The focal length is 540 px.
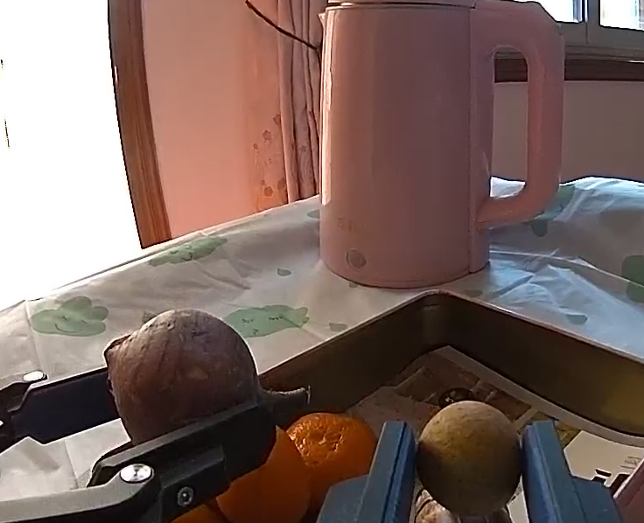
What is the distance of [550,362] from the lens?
9.20 inches

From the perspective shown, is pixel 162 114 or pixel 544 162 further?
pixel 162 114

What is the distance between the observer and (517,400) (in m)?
0.248

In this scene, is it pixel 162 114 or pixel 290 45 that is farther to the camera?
pixel 162 114

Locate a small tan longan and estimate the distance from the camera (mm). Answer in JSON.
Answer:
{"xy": [467, 456], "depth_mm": 106}

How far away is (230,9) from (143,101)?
0.240m

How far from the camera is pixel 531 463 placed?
9.7cm

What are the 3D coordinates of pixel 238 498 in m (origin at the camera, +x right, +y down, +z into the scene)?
(-0.031, 0.077, 0.167)

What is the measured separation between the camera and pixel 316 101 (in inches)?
38.06

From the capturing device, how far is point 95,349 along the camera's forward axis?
0.347 meters

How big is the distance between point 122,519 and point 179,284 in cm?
32.6

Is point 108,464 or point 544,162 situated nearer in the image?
point 108,464

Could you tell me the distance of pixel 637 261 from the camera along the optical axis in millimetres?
335

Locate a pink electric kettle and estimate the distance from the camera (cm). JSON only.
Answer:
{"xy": [413, 142], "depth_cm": 36.2}

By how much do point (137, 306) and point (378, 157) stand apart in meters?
0.208

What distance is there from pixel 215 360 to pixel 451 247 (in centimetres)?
27.8

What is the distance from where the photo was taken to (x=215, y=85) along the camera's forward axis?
999mm

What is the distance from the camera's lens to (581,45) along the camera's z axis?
1.238 metres

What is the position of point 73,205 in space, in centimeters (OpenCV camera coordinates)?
(-53.8, -12.3, 105.5)
